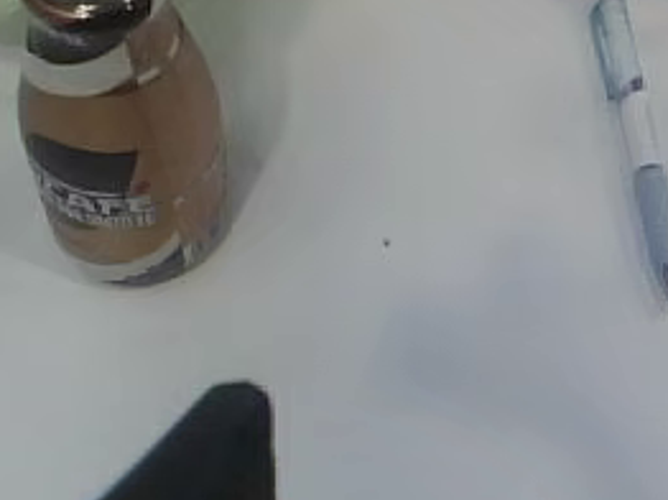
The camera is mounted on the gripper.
Distance from camera to the coffee at pixel (116,118): does it exceed 50 centimetres? (Y/N) Answer: N
camera to the spot at (597,103) distance pls Answer: 47.3 centimetres
Check which of the spot at (661,394) and the spot at (113,3) is farther from the camera. Answer: the spot at (661,394)
Hey, which is nearer the camera, the spot at (118,241) or the spot at (529,93)? Answer: the spot at (118,241)
Distance of the spot at (661,394) relative to the coffee at pixel (116,118)? Answer: 20.3 centimetres
From this vantage point, how far off is the spot at (368,26)? Answer: 48.6 centimetres
What depth does the camera see the spot at (391,192) at? Answer: 45.2 centimetres
Please estimate how far the spot at (368,26) lies from the spot at (391,192). Answer: 7.5 centimetres
